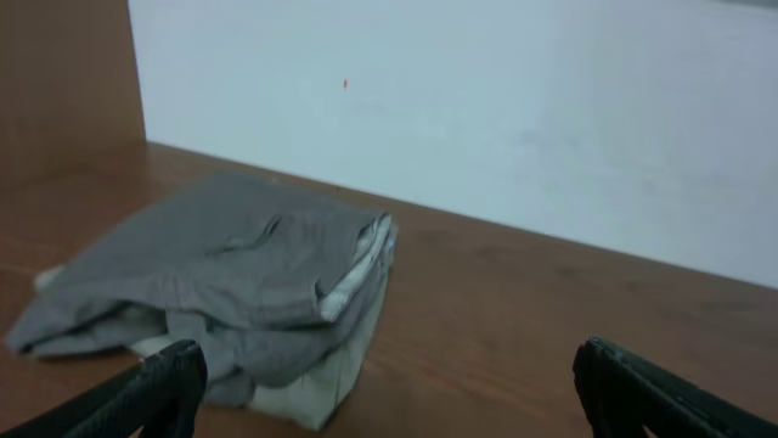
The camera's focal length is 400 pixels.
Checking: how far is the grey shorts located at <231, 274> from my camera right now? around 29.5 centimeters
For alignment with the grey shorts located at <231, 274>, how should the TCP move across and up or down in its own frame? left 12.0 centimeters, down 9.4 centimeters
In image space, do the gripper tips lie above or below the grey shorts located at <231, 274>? below
